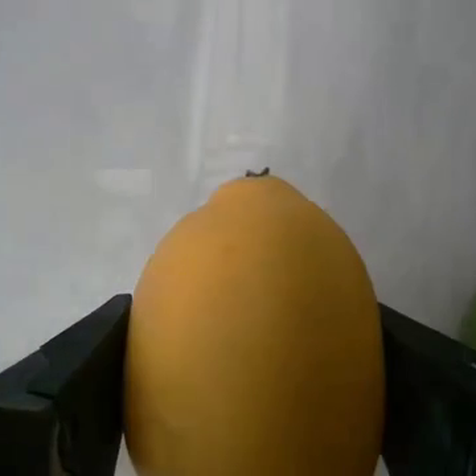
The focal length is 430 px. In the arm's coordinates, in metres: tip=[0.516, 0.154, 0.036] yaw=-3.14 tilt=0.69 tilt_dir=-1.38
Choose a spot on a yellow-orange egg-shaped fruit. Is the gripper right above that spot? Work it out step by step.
Yellow-orange egg-shaped fruit: pixel (253, 329)
Spot straight below the gripper: (240, 316)
Gap right in the image: about 0.005 m
Gap up in the image: about -0.008 m
Image right, in the arm's axes = (cos(yaw), sin(yaw)) = (cos(-3.14), sin(-3.14)) = (-1.000, -0.002)
Image up, in the arm's axes = (-sin(yaw), cos(yaw)) = (0.002, -1.000)
Move = gap right * image right + gap up * image up = 0.005 * (-1.000, -0.002) + (-0.008) * (0.002, -1.000) = (-0.005, 0.008) m
New position = tip + move = (0.516, 0.154) + (-0.005, 0.008) = (0.511, 0.162) m
Distance to move = sqrt((-0.005)^2 + 0.008^2) = 0.009 m
Lined up (within 0.02 m)? 0.009 < 0.02, so yes
